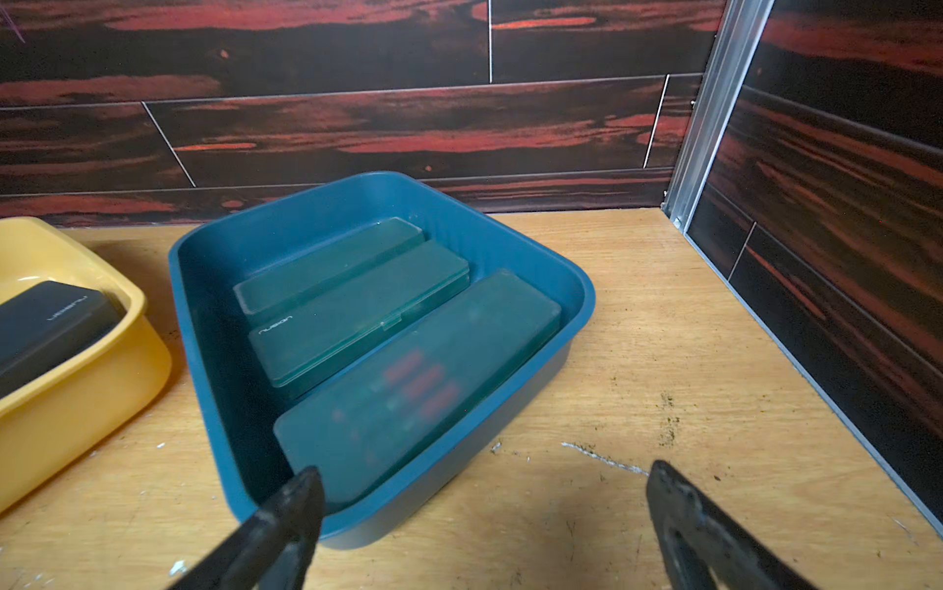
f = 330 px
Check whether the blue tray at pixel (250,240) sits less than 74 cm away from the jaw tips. Yes.
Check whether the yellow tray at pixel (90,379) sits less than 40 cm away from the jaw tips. Yes.
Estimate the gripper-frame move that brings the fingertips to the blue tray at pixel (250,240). Left: 25.9 cm, then down: 2.7 cm, then forward: 28.7 cm.
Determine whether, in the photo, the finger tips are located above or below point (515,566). Above.
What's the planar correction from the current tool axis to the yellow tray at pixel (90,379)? Left: 26.3 cm, then down: 5.8 cm.
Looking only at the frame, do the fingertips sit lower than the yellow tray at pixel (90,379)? Yes.
